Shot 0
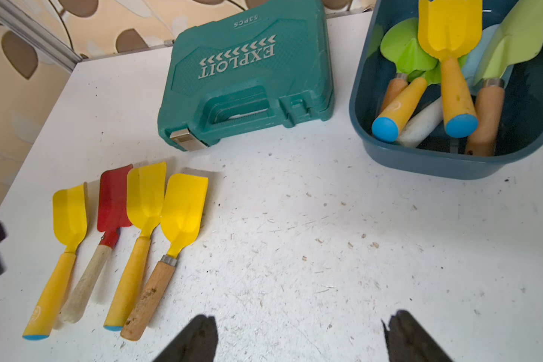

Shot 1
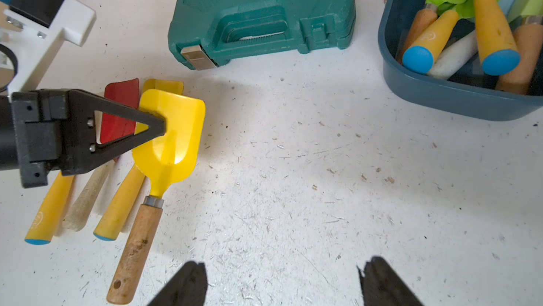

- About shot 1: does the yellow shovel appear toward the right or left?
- left
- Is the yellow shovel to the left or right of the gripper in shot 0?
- right
